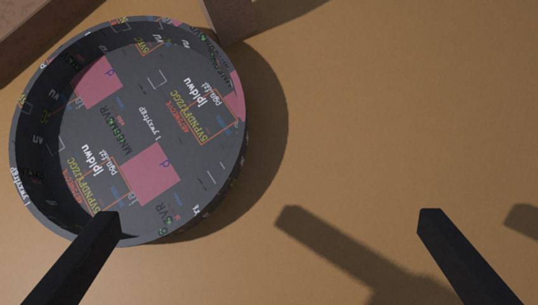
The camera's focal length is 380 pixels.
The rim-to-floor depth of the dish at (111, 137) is 1.7 centimeters.
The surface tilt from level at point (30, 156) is 84°.
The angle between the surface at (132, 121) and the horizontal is 0°.
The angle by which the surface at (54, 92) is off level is 84°.
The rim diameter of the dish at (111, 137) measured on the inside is 10.8 centimeters.
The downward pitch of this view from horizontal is 73°.
